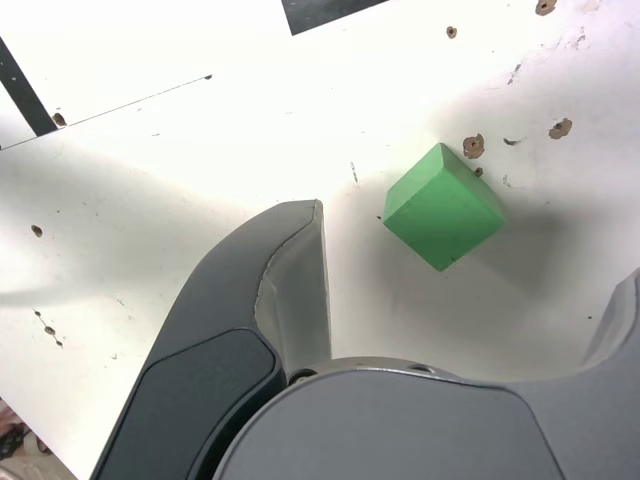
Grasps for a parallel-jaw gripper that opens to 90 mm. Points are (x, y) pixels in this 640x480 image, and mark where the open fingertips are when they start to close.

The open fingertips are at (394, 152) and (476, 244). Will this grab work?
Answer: Yes

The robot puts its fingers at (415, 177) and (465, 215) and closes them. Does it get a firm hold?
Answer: No

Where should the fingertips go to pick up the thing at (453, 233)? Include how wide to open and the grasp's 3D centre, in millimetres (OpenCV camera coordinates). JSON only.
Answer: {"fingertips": [[375, 233], [477, 121]], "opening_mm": 79, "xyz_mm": [55, -31, 206]}

